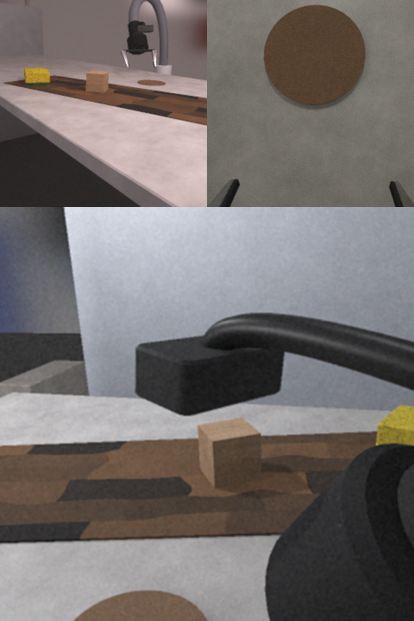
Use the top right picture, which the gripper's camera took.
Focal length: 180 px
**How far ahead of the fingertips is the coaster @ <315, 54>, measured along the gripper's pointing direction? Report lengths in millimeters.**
93 millimeters.

